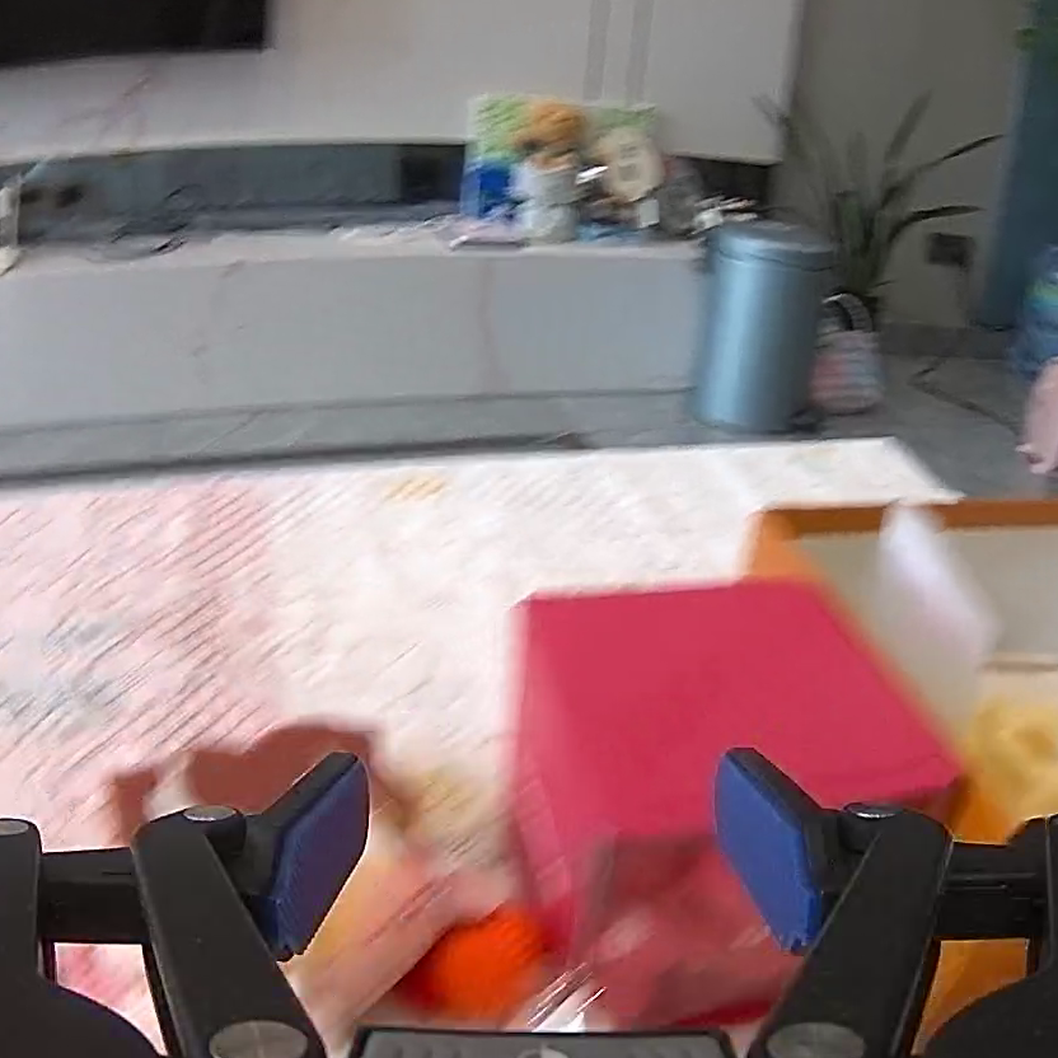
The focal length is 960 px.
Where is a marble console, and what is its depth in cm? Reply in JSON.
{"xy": [235, 346], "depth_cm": 168.9}
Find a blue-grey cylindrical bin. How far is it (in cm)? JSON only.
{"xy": [766, 271], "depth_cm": 172.3}
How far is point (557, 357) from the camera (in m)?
1.895
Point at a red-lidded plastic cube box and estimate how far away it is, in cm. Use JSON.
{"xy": [646, 684], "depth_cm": 29.2}
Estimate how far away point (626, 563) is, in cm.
57.7
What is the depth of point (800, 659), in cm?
30.9
